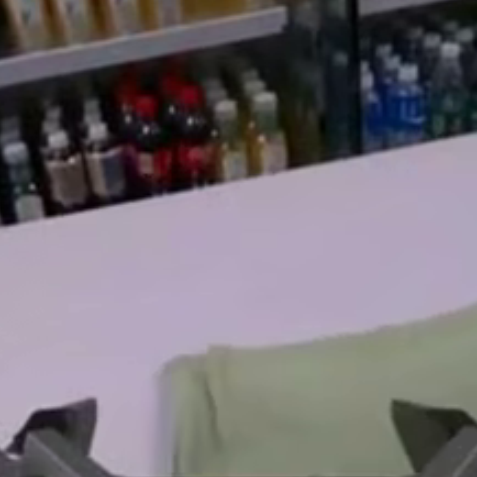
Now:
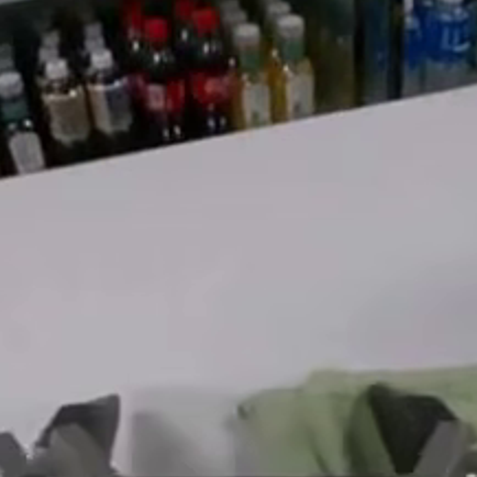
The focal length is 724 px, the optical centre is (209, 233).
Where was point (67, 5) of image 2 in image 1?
[68, 84]
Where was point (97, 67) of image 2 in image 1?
[94, 137]
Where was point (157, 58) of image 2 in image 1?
[146, 129]
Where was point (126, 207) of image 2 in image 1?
[101, 243]
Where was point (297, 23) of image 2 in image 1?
[271, 98]
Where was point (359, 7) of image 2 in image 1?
[326, 85]
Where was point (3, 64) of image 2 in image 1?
[11, 136]
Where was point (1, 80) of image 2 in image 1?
[9, 149]
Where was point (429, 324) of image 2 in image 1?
[302, 316]
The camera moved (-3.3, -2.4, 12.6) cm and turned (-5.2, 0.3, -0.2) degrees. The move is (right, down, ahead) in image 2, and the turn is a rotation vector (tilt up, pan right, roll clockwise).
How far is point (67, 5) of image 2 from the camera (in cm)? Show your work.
In image 1: (68, 84)
Lens distortion: small
With the camera's turn undone = (68, 84) rotated by (5.2, -0.3, 0.2) degrees = (61, 13)
Disparity in y = 13 − 5 = 8 px, too small to triangulate
Depth ≈ 121.0 cm
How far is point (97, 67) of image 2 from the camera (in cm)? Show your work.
In image 1: (94, 137)
Lens distortion: small
With the camera's turn undone = (94, 137) rotated by (5.2, -0.3, 0.2) degrees = (89, 69)
Disparity in x = 89 − 97 = -8 px, too small to triangulate
Depth ≈ 106.3 cm
